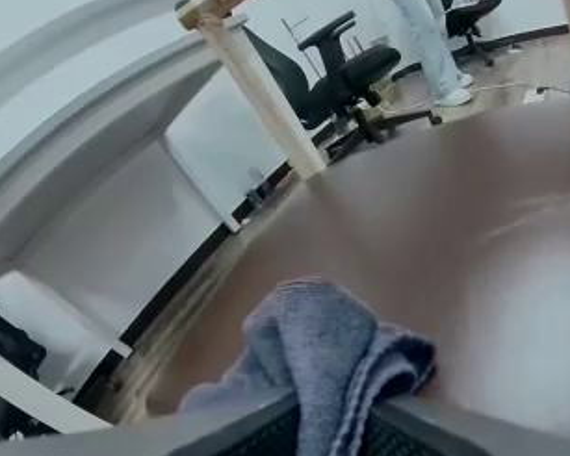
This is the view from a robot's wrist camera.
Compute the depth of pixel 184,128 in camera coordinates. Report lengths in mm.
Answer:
Approx. 1585mm
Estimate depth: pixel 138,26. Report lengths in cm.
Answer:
Approx. 138.2cm
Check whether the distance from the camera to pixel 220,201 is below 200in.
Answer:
Yes
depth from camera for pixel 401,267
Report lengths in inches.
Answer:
Approx. 5.9in
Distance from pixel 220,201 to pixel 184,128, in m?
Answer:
Approx. 0.460m
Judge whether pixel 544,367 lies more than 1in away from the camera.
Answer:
Yes
